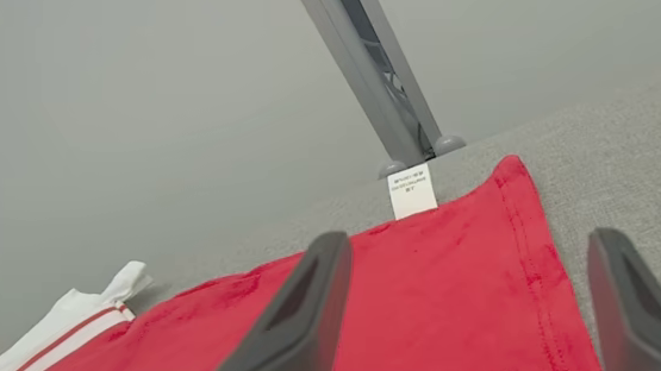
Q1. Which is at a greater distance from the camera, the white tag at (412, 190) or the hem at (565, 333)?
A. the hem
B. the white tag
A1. B.

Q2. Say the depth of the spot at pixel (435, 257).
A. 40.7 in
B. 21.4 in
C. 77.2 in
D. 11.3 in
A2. D.

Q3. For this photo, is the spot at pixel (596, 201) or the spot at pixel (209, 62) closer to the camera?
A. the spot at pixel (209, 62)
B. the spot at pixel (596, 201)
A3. B.

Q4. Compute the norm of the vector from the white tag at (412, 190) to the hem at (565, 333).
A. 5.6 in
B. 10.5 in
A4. A.

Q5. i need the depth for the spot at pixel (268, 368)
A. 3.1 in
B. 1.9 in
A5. A.

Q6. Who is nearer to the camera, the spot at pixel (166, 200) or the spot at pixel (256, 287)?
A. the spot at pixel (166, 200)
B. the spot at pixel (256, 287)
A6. B.

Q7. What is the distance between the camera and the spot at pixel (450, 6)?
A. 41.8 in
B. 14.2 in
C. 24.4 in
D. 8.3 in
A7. C.

